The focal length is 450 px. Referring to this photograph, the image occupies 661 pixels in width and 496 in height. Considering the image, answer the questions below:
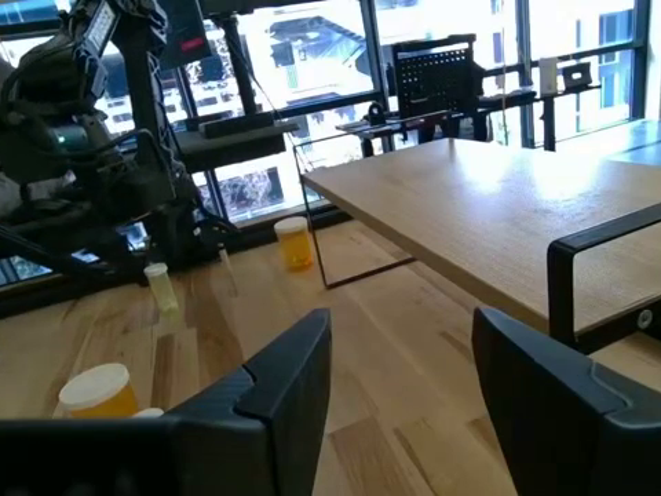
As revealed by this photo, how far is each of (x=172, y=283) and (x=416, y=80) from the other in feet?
6.492

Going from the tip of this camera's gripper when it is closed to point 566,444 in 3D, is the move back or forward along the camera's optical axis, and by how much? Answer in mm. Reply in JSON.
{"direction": "back", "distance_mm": 44}

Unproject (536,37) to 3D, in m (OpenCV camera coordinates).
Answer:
(1.735, -1.772, 3.633)

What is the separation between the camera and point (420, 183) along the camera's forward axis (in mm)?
378

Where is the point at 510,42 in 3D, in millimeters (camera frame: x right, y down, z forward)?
(1483, -1700, 3577)

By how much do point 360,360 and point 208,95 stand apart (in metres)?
2.822

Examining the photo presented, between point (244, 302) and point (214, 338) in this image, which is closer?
point (214, 338)

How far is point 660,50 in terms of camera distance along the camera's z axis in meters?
3.676

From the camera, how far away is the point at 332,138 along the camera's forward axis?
3.128m

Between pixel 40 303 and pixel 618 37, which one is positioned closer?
pixel 40 303

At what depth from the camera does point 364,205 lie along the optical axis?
0.351 m

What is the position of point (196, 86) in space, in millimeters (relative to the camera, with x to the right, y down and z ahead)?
(-828, -1007, 2862)

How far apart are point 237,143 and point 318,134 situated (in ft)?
8.183

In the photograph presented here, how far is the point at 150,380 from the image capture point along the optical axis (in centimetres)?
45.1

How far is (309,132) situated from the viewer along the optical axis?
3.489 meters

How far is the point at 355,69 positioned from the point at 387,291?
325.6 centimetres

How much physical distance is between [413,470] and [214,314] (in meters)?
0.339

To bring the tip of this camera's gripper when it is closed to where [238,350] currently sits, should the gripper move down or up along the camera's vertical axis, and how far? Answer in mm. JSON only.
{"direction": "down", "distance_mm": 86}

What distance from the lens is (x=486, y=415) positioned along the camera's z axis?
1.026 feet

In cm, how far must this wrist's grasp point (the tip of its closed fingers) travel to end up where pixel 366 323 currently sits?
36.2

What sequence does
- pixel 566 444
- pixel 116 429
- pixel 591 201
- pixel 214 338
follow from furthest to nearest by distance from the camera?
pixel 214 338
pixel 591 201
pixel 566 444
pixel 116 429

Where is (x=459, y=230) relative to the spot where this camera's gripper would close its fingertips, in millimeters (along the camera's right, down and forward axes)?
(57, -29, 154)

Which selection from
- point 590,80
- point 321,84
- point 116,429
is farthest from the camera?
point 321,84

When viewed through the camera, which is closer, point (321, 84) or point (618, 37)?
point (321, 84)

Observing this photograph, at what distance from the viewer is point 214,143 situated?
1088 mm

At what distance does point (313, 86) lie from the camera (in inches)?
134.95

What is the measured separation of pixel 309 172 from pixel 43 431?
47.9cm
